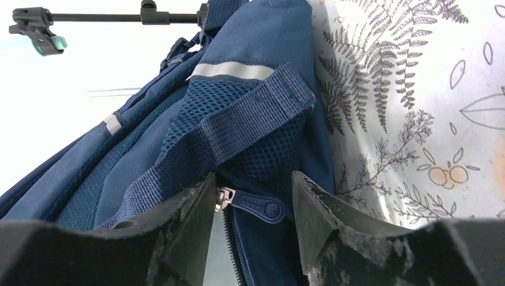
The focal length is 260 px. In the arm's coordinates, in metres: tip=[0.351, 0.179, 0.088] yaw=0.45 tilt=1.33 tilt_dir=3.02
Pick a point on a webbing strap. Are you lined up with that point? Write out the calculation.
Webbing strap: pixel (230, 129)
Spot straight below the gripper: (280, 174)
Error right in the image: about 0.001 m
Error up in the image: about 0.030 m
Image right, in the arm's axes = (cos(yaw), sin(yaw)) = (cos(0.45), sin(0.45)) = (0.900, 0.435)
Image up, in the arm's axes = (-sin(yaw), cos(yaw)) = (-0.435, 0.900)
Move = error right * image right + error up * image up = 0.001 * (0.900, 0.435) + 0.030 * (-0.435, 0.900) = (-0.012, 0.027) m
Goal = tip + move = (0.351, 0.179) + (-0.012, 0.027) = (0.339, 0.206) m
Distance to move = sqrt((-0.012)^2 + 0.027^2) = 0.030 m
Lined up (within 0.02 m)? 0.030 >= 0.02, so no
